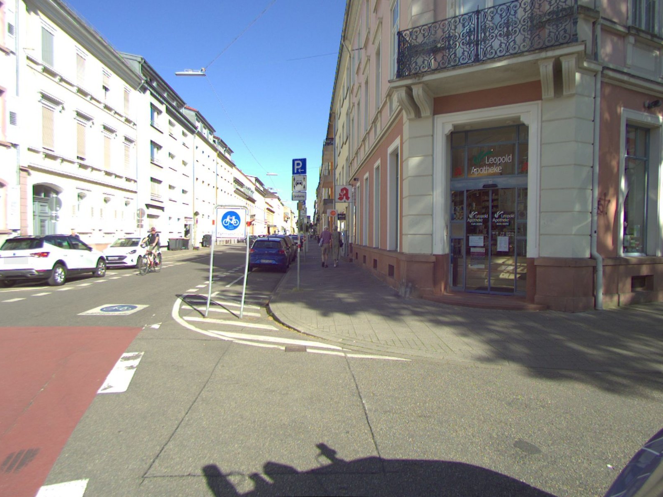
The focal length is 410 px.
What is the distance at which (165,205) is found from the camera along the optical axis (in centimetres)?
3408

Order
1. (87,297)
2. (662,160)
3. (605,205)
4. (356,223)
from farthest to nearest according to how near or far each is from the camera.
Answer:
(356,223) → (87,297) → (662,160) → (605,205)

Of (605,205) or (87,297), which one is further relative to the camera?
(87,297)

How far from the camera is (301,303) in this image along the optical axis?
8753 millimetres

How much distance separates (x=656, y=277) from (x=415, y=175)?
17.3ft

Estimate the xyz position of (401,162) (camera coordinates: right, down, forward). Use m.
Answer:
(1.71, -2.03, 10.08)

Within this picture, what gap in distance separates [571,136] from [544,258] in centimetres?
212

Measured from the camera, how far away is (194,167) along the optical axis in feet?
143

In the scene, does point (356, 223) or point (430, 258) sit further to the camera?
point (356, 223)

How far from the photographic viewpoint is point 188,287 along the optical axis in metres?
12.1

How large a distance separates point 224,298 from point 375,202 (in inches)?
251

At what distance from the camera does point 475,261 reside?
29.6 ft

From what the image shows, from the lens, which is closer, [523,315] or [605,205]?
[523,315]

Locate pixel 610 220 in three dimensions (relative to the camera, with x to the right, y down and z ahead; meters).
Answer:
(5.27, -0.50, 7.85)

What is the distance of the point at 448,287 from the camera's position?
8.97 metres

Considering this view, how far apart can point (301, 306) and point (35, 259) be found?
28.7 feet

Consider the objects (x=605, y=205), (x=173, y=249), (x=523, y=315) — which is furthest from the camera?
(x=173, y=249)

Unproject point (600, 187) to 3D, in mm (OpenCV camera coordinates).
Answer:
(4830, -1054, 7472)

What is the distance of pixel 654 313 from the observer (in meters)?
7.30

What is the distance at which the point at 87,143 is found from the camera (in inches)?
900

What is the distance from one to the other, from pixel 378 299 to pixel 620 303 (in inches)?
179

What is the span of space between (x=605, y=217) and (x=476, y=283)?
11.7 feet

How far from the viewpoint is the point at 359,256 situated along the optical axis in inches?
726
